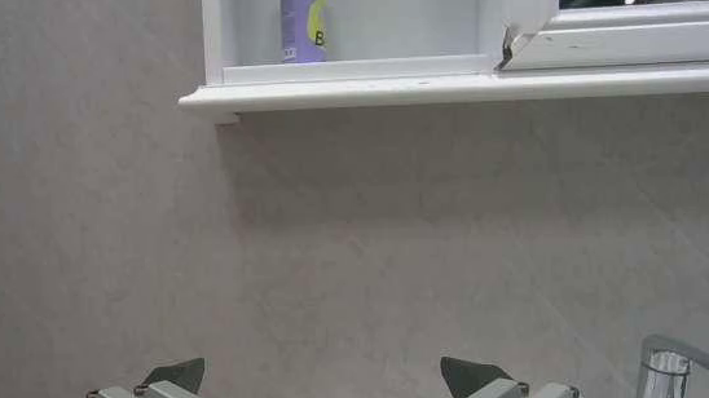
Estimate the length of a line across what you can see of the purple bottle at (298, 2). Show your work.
Physical size: about 4.4 cm
Opposite edges: (281, 2), (325, 2)
Size in the image = 325 - 281 = 44 px
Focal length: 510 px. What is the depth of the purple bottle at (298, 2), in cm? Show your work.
Distance from the camera = focal length * physical size / size in the image = 510 * 4.4 / 44 = 51.0 cm
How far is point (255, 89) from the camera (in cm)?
46.8
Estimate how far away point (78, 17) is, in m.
0.57
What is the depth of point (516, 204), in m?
0.57
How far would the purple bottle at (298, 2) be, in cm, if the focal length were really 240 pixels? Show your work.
Distance from the camera = focal length * physical size / size in the image = 240 * 4.4 / 44 = 24.0 cm
